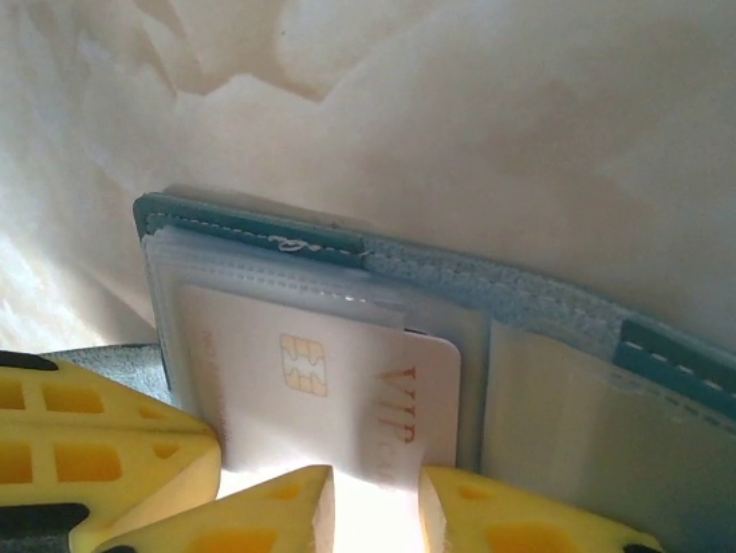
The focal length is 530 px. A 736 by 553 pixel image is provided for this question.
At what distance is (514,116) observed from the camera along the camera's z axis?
6.8 centimetres

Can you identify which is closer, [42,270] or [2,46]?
[2,46]

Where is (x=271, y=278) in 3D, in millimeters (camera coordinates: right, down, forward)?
(-16, 0, 91)

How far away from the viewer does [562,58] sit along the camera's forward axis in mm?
62

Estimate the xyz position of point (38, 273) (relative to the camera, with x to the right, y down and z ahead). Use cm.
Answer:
(-10.3, -0.1, 16.5)

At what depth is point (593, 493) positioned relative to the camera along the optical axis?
7.3 cm

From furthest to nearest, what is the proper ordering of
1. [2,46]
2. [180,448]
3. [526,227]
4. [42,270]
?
[42,270], [2,46], [180,448], [526,227]

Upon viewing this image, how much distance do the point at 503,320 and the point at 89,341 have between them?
0.14 m

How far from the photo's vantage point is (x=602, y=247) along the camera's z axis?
6.7 cm

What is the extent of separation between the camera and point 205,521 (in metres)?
0.07

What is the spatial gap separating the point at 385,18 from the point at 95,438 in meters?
0.08

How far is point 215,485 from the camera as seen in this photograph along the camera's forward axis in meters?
0.11

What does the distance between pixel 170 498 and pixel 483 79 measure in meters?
0.08

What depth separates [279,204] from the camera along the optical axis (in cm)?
9.6

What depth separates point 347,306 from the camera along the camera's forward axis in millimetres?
84

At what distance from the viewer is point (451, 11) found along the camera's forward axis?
6.7 centimetres

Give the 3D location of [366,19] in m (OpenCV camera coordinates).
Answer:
(0.000, -0.036, 0.074)

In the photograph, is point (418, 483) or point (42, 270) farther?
point (42, 270)

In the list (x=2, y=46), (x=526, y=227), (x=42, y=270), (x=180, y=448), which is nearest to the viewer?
(x=526, y=227)

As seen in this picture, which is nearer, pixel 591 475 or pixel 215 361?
pixel 591 475

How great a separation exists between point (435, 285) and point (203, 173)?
5.4 centimetres

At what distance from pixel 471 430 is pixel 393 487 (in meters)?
0.02

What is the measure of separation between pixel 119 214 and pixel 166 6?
52 mm
